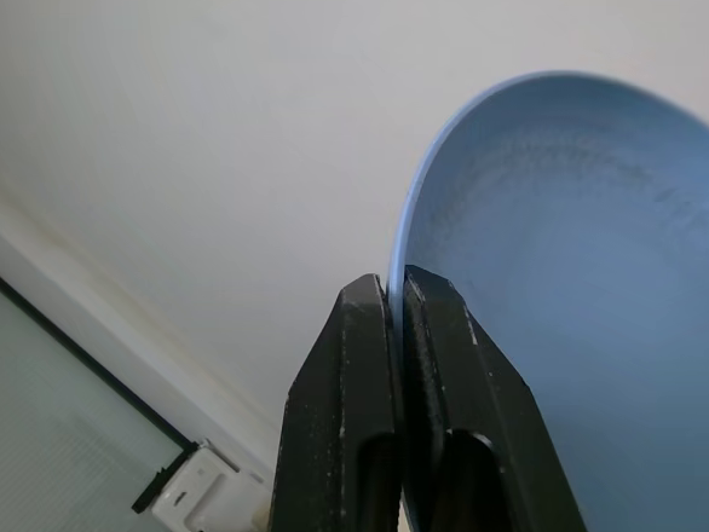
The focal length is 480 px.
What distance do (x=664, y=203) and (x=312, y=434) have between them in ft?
0.54

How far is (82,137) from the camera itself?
0.87 metres

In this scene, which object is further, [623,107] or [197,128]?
[197,128]

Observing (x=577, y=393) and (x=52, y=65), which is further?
(x=52, y=65)

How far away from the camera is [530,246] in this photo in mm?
142

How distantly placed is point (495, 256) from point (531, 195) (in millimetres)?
26

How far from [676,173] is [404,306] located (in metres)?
0.14

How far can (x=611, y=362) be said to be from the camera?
0.467ft

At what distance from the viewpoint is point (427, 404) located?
68mm

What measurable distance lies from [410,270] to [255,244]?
771 millimetres

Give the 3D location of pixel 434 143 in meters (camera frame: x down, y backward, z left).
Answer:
(-0.029, -0.113, -0.019)

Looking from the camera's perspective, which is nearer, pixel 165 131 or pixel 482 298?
pixel 482 298

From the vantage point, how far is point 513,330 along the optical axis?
0.13 m

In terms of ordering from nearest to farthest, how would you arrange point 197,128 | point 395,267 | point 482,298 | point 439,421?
point 439,421
point 395,267
point 482,298
point 197,128

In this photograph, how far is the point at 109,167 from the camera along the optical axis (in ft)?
2.89

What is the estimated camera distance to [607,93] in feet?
0.50

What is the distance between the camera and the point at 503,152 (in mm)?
138

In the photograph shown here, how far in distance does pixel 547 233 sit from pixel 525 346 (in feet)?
0.12

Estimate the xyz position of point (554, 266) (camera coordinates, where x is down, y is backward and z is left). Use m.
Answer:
(0.000, -0.145, -0.060)

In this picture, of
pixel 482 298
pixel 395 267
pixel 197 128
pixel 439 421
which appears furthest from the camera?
pixel 197 128

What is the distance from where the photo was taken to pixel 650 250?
0.17 m

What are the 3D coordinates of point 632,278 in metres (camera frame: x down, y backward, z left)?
(0.004, -0.160, -0.092)
